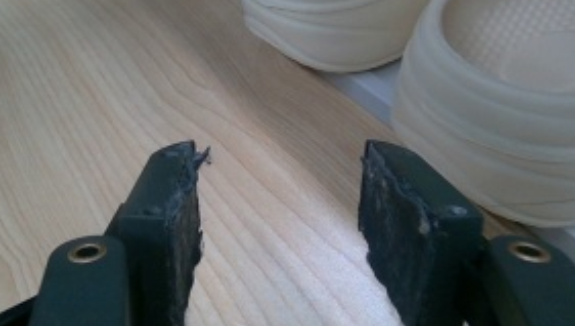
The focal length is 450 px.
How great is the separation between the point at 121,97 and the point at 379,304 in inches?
6.41

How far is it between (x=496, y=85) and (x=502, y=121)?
1.0 centimetres

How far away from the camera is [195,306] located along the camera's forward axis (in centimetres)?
16.2

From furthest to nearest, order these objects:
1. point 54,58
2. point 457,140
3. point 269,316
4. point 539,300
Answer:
point 54,58
point 269,316
point 457,140
point 539,300

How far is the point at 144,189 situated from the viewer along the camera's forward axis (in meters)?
0.08

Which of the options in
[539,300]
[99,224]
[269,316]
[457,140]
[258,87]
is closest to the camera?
[539,300]

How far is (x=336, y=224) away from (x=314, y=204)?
13mm

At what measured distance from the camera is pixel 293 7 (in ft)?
0.58

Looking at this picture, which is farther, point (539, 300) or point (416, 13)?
point (416, 13)

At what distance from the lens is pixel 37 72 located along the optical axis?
9.83 inches

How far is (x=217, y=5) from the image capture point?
0.27 meters

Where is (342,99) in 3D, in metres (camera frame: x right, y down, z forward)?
(0.025, -0.030, 0.212)

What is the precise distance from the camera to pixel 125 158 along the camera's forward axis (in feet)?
0.67

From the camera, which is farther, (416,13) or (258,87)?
(258,87)

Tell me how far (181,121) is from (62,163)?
62 mm

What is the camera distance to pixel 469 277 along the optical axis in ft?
0.26

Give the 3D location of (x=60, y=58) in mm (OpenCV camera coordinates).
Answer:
(-137, -63, 254)

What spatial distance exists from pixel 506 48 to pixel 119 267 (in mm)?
152

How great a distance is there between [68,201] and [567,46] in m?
0.21

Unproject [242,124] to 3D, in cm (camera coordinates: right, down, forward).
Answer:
(-2.2, -1.8, 21.0)

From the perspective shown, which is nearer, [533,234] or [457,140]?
[457,140]

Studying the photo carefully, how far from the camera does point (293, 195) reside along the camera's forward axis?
0.18 metres

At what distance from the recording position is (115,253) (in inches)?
2.67
